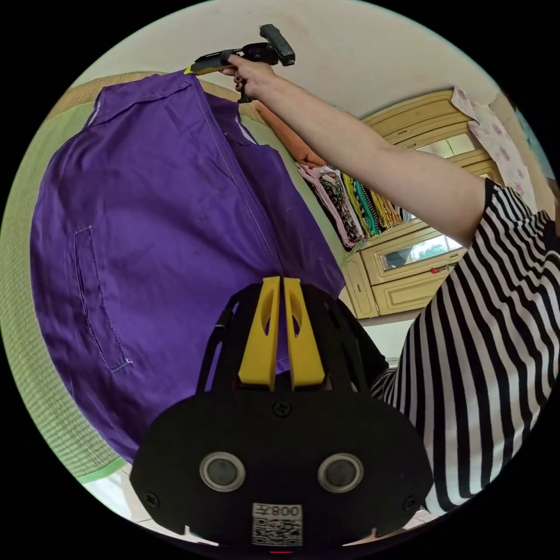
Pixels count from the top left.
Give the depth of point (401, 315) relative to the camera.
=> 4.8 feet from the camera.
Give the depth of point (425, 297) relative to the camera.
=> 4.0 feet from the camera.
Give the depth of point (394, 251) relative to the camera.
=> 4.3 feet from the camera.
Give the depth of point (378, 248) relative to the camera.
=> 4.6 feet from the camera.
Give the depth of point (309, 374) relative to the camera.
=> 0.2 feet from the camera.
